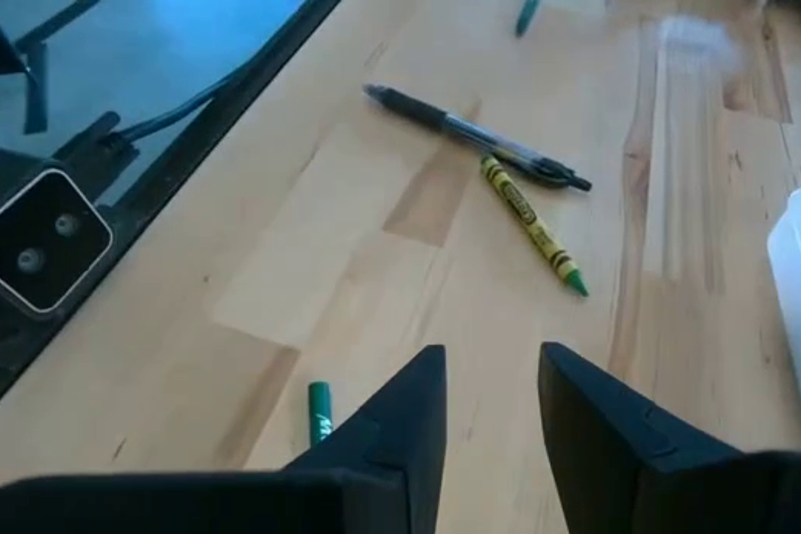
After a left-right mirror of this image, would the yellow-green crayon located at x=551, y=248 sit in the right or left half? left
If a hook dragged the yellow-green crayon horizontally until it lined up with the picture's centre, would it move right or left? left
